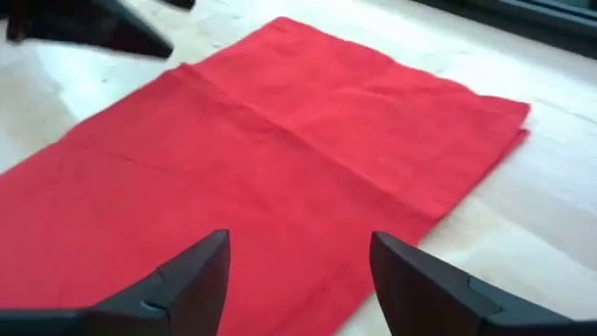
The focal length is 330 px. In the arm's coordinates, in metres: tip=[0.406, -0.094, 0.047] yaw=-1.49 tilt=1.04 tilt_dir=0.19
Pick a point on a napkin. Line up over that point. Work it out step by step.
Napkin: at (249, 174)
Going straight down, the gripper lands at: (317, 300)
Gap right in the image: about -0.035 m
Gap up in the image: about 0.077 m
Image right, in the arm's axes = (cos(yaw), sin(yaw)) = (cos(-1.49), sin(-1.49)) = (0.081, -0.997)
Image up, in the arm's axes = (-sin(yaw), cos(yaw)) = (0.997, 0.081)
Move = gap right * image right + gap up * image up = -0.035 * (0.081, -0.997) + 0.077 * (0.997, 0.081) = (0.074, 0.041) m
Target = tip + move = (0.406, -0.094) + (0.074, 0.041) = (0.480, -0.053) m
Length of the move = sqrt(0.074^2 + 0.041^2) = 0.085 m
Lined up before moving (within 0.02 m)? 0.085 >= 0.02, so no
